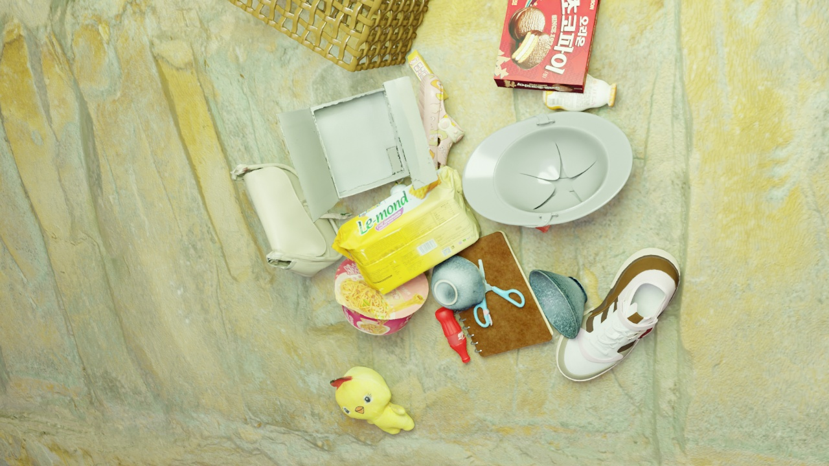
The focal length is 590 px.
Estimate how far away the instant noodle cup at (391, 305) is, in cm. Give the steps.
Opposite edges: (334, 292), (428, 292)
Physical size across the line of sight: about 18.1 cm
Apparent size = 428 - 334 = 94 px
Depth = focal length * physical size / apparent size = 590 * 18.1 / 94 = 113.6 cm
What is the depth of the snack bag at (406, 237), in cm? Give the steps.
Opposite edges: (333, 248), (459, 175)
Physical size across the line of sight: about 25.5 cm
Apparent size = sqrt((459 - 333)^2 + (248 - 175)^2) = 146 px
Depth = focal length * physical size / apparent size = 590 * 25.5 / 146 = 103.0 cm
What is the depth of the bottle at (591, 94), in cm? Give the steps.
Opposite edges: (542, 98), (616, 87)
Physical size across the line of sight: about 11.6 cm
Apparent size = sqrt((616 - 542)^2 + (98 - 87)^2) = 75 px
Depth = focal length * physical size / apparent size = 590 * 11.6 / 75 = 91.3 cm
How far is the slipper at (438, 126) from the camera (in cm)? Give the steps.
Opposite edges: (420, 84), (446, 164)
Physical size across the line of sight: about 14.5 cm
Apparent size = sqrt((446 - 420)^2 + (164 - 84)^2) = 84 px
Depth = focal length * physical size / apparent size = 590 * 14.5 / 84 = 101.8 cm
